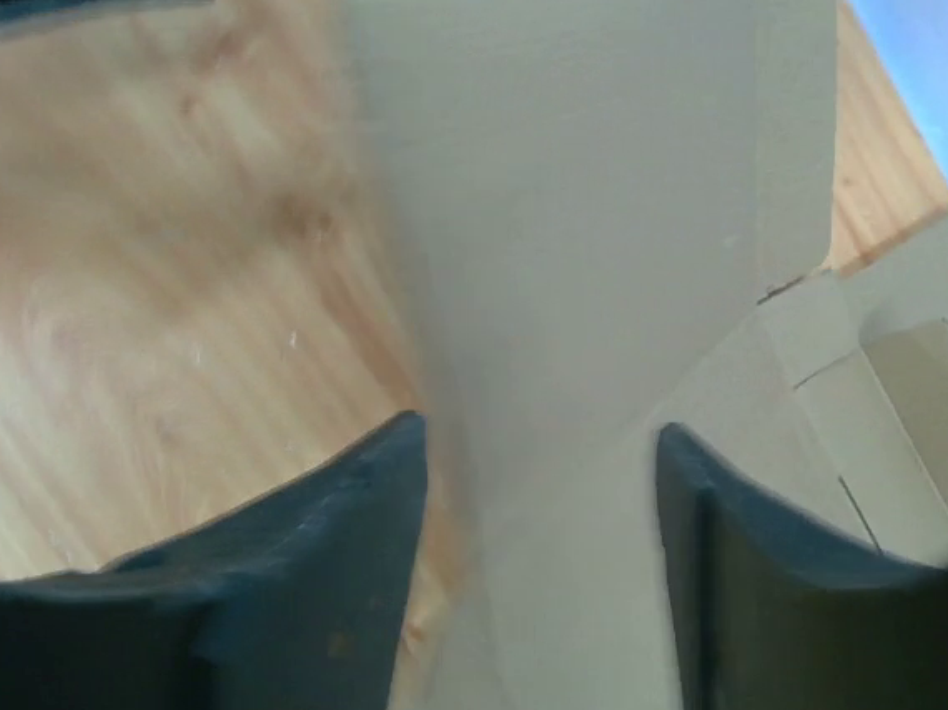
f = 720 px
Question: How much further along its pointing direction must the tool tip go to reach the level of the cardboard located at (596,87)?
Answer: Close to 28.3 centimetres.

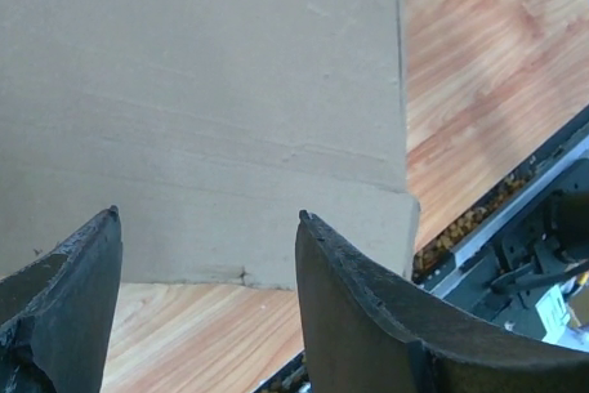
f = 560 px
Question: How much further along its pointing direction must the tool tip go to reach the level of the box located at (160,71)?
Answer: Close to 10.7 centimetres.

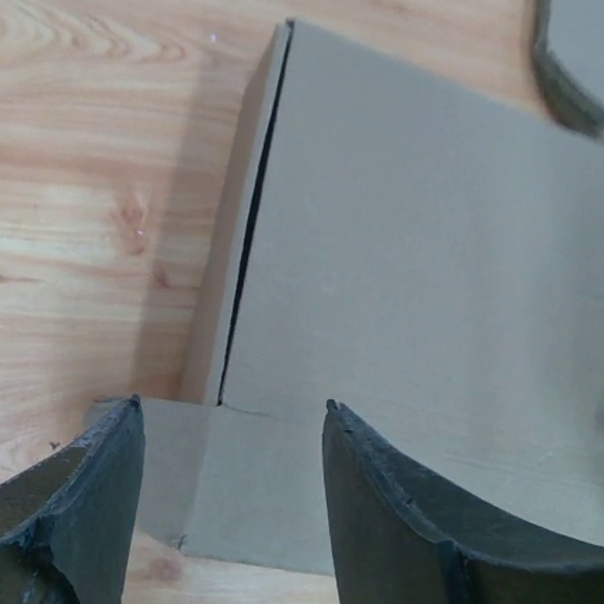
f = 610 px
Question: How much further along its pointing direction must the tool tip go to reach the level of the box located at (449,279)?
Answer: Close to 12.1 centimetres.

